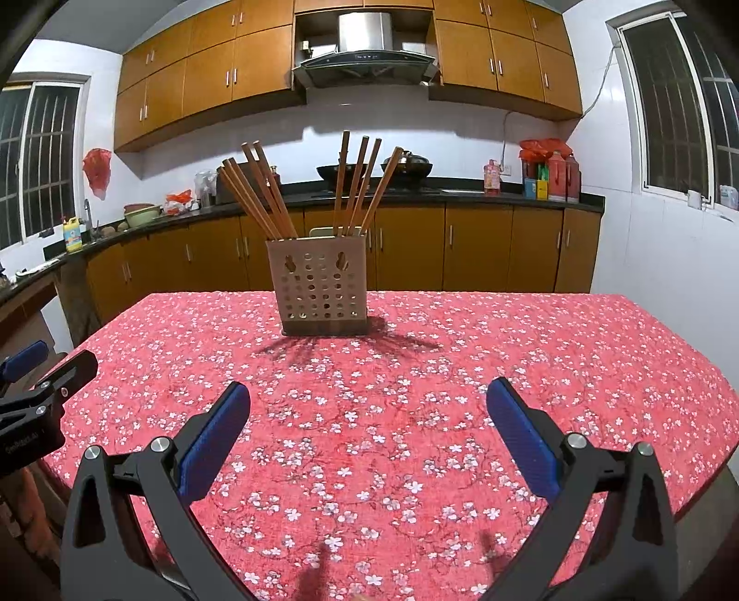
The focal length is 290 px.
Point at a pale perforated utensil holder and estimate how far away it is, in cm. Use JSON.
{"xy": [319, 276], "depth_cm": 37.6}
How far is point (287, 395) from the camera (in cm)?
29.2
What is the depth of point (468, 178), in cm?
188.2
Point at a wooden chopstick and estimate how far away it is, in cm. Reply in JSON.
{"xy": [383, 182], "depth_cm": 31.3}
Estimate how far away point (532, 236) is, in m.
1.483
